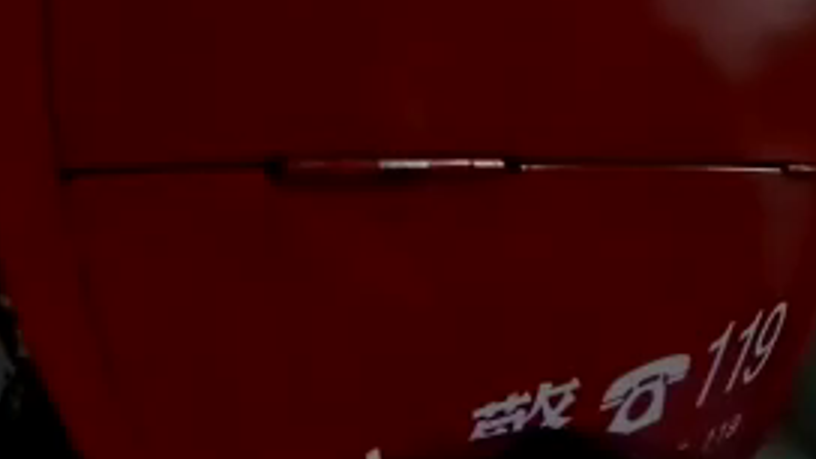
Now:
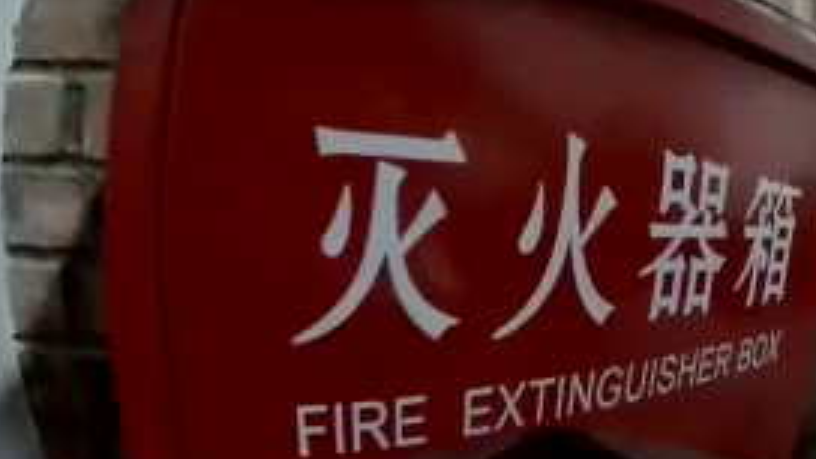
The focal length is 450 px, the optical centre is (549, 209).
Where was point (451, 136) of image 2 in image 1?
out of view
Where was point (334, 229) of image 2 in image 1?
out of view
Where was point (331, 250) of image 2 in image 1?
out of view
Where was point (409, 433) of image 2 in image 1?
out of view
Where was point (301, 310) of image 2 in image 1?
out of view
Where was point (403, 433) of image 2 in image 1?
out of view
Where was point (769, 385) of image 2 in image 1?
out of view
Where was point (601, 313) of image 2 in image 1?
out of view
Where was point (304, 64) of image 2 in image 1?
out of view
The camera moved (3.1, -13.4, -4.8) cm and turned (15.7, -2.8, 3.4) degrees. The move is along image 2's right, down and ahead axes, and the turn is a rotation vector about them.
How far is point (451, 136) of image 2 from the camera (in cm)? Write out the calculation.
Same point in image 1: out of view, so can't triangulate
Depth by eye ~ 12.9 cm
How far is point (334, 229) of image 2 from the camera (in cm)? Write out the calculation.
Same point in image 1: out of view, so can't triangulate
Depth by eye ~ 11.6 cm
